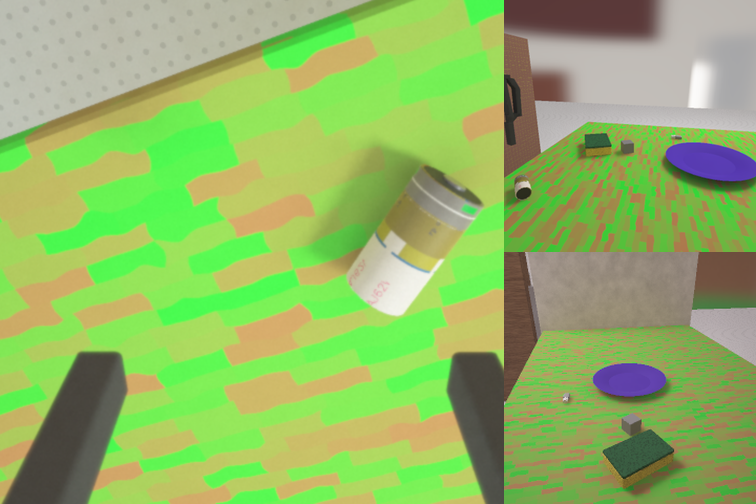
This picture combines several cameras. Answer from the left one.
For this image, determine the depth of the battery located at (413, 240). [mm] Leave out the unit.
198
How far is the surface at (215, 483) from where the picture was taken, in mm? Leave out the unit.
290
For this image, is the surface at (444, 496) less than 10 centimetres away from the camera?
no
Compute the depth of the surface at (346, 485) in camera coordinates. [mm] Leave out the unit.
286
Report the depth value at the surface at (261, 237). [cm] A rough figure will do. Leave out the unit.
23
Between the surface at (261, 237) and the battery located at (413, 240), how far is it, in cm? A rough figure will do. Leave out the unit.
6
